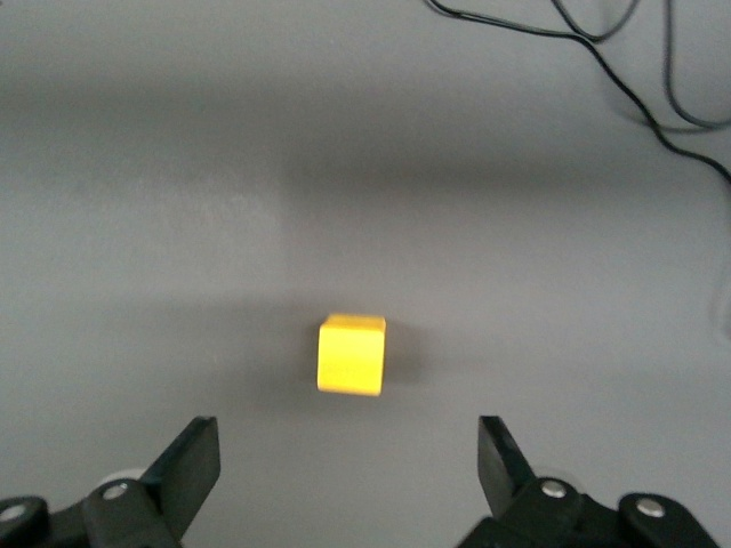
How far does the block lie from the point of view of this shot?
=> 13.4 inches
